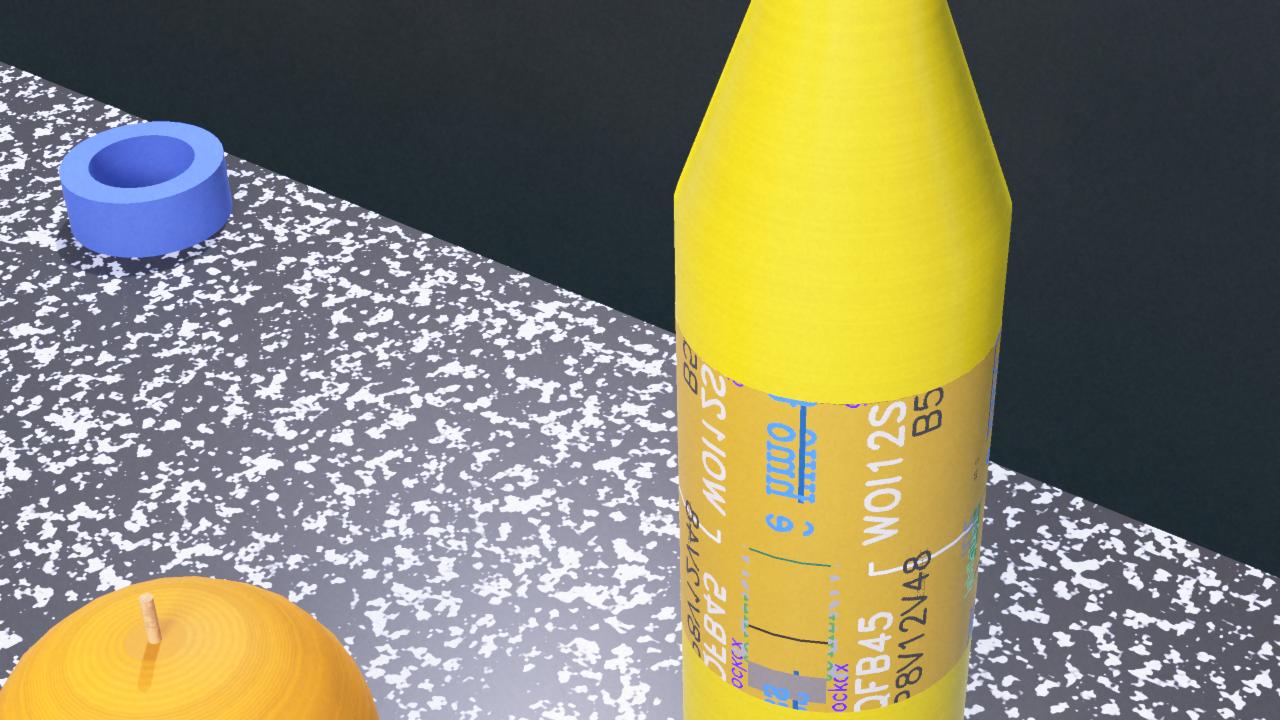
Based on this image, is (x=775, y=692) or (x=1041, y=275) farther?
(x=1041, y=275)

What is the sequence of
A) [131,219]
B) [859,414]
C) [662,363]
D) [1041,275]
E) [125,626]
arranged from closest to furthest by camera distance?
[859,414] < [125,626] < [662,363] < [131,219] < [1041,275]

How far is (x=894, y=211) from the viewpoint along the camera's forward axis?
334 millimetres

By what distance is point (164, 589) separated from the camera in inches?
15.17

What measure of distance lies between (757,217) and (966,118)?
39 millimetres

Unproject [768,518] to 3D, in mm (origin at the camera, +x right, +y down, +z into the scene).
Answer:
(23, 29, 370)

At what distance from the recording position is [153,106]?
1219 mm

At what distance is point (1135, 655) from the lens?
1.513 ft

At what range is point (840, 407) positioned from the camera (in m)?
0.351

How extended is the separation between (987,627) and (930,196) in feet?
0.540

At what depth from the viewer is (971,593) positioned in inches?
15.70

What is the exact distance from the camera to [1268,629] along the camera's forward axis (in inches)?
18.39

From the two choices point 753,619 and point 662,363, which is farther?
point 662,363

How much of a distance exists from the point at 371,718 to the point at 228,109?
2.738ft

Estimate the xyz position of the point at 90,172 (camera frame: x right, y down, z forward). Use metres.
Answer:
(-0.168, -0.057, 0.619)

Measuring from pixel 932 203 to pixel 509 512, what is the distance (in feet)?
0.658

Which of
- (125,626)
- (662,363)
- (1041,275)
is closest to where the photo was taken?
(125,626)

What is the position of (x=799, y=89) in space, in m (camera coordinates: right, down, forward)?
(0.026, -0.044, 0.330)

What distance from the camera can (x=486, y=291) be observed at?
0.589m

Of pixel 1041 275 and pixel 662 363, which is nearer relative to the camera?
pixel 662 363

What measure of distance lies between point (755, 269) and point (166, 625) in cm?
12.9

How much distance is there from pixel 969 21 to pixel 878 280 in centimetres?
51.8

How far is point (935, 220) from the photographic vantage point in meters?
0.337
